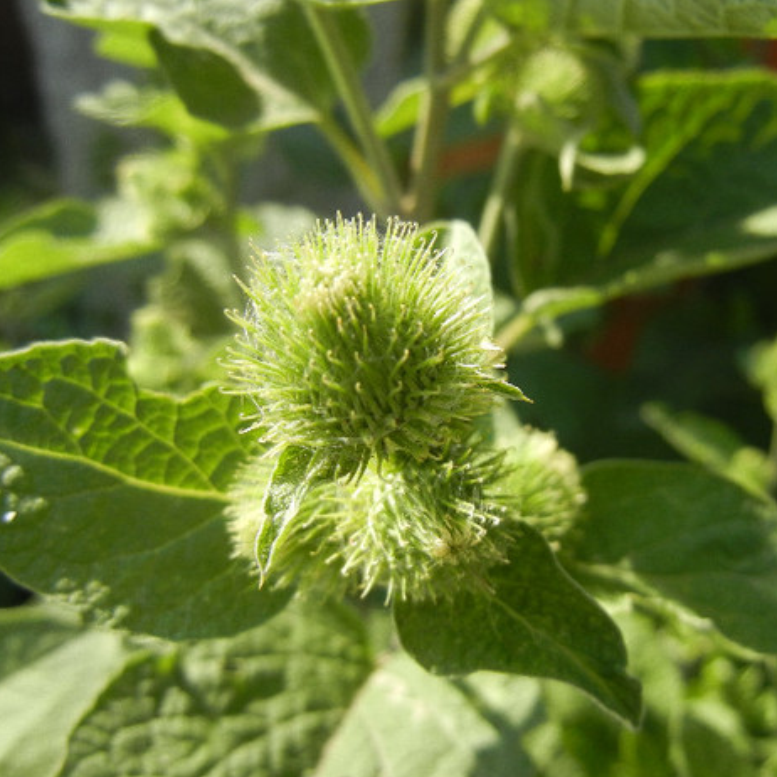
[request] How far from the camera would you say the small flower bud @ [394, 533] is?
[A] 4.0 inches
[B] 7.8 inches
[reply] [A]
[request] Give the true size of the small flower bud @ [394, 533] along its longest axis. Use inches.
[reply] 0.7 inches
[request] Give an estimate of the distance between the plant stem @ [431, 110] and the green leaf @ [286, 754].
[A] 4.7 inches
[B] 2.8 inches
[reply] [B]
